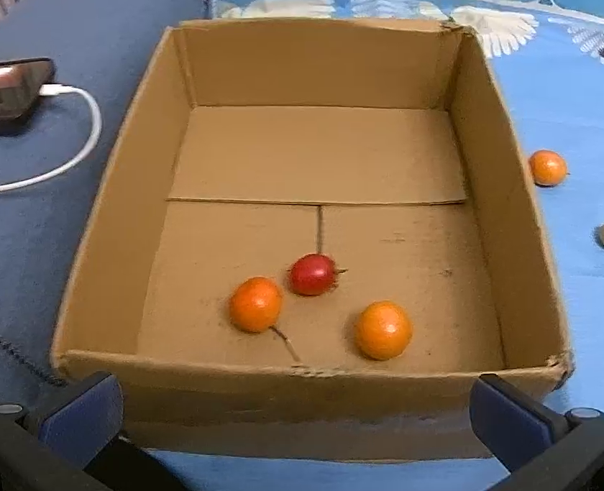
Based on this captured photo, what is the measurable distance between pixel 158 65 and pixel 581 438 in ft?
1.414

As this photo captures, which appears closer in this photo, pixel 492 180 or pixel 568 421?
pixel 568 421

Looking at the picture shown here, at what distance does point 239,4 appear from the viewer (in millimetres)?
712

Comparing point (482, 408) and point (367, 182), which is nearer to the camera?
point (482, 408)

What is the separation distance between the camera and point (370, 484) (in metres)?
0.341

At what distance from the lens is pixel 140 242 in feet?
1.300

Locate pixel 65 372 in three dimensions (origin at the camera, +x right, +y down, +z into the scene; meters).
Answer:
(-0.129, 0.070, 0.268)

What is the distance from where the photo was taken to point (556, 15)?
2.193ft

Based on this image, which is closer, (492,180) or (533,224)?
(533,224)

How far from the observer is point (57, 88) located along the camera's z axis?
34.9 centimetres

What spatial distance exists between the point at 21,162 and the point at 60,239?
6.1cm

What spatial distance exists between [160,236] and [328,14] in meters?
0.434

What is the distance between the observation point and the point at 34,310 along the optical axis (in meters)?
0.315

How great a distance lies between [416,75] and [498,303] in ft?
0.789

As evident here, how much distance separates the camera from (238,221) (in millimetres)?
449

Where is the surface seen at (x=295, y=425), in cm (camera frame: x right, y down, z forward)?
(-0.4, 10.7, 30.4)

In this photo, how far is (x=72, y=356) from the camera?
0.263 m

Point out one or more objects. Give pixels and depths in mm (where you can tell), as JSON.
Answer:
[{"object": "cardboard box", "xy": [523, 228], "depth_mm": 331}, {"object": "orange fruit", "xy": [547, 167], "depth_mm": 480}, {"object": "white charging cable", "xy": [23, 184]}]
